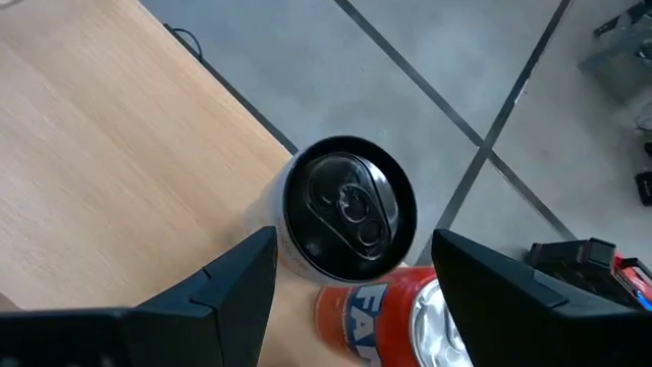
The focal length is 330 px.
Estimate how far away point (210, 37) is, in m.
1.368
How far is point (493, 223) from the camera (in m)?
1.781
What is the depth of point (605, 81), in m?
2.748
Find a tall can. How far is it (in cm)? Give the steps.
Pixel: (336, 202)
Edge pixels: (286, 164), (396, 265)
Apparent size = √((396 - 286)² + (265 - 164)²) = 149 px
Actual size ≈ 5.4 cm
Distance = focal length · actual size / apparent size = 330 · 5.4 / 149 = 12.0 cm
